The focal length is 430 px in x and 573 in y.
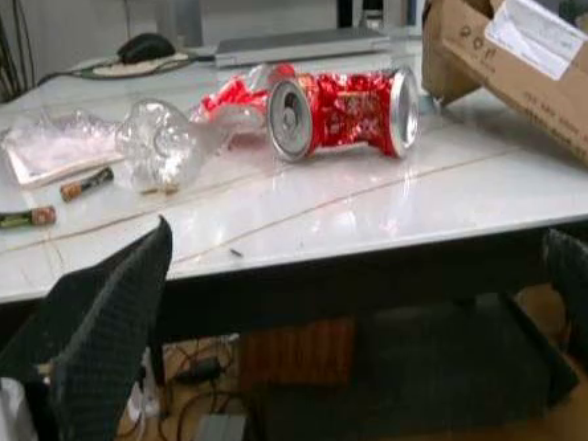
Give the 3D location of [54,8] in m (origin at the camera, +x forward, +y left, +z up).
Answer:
(2.427, 1.332, 0.888)

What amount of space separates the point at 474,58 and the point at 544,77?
0.059 metres

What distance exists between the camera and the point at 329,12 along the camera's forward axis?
254.9 cm

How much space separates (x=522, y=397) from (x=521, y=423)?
6.3cm

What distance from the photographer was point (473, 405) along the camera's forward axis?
3.676ft

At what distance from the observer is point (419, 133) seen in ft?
1.335

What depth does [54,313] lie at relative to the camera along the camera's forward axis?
0.265 feet

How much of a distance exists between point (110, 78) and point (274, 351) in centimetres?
62.3

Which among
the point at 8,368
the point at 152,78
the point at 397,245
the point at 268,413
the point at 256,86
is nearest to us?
the point at 8,368

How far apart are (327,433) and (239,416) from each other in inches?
9.86

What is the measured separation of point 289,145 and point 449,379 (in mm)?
945

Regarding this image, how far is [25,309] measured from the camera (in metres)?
0.252

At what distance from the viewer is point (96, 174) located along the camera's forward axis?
36.5 centimetres

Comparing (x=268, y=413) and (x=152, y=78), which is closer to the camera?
(x=152, y=78)

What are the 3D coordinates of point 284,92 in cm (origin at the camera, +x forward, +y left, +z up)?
(36.6, 0.8, 8.3)

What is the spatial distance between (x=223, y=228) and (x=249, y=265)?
4.4cm

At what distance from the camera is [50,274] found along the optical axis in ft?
0.870

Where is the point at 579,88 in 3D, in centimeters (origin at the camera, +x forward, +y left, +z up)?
(32.1, -22.3, 7.8)

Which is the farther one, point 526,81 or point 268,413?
point 268,413

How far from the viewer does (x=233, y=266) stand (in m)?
0.257

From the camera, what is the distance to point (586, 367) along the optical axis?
1.254m

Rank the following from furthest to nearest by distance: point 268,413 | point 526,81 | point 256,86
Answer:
point 268,413, point 256,86, point 526,81

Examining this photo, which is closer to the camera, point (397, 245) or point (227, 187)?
point (397, 245)
